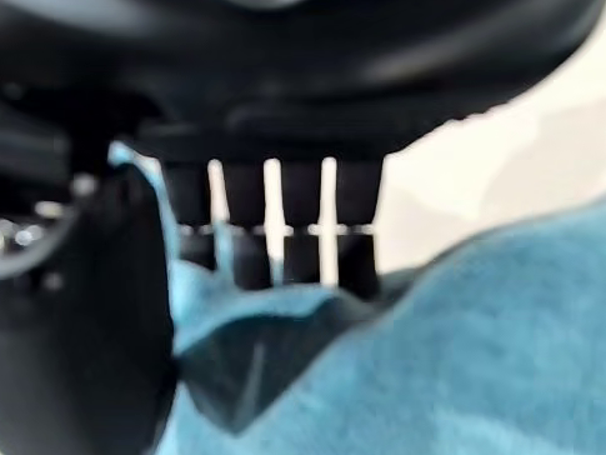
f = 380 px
Quick check: how far is point x=259, y=300 from point x=367, y=323 (centimetres)? Tell me briefly.
The straight-line distance between point x=259, y=300 and point x=367, y=323 is 3.1 centimeters.
Quick check: how far is point x=450, y=375 from point x=179, y=389 (centimetres)? Tell me briefly.
The straight-line distance between point x=450, y=375 and point x=179, y=389 is 6.0 centimeters.
Quick check: how far is point x=143, y=54 from point x=322, y=351 (centimetres)? Tell me briefly.
The straight-line distance between point x=143, y=54 and point x=322, y=351 is 7.3 centimeters.
Is point x=179, y=389 at less than 10 centimeters from the camera? (yes/no)
Yes
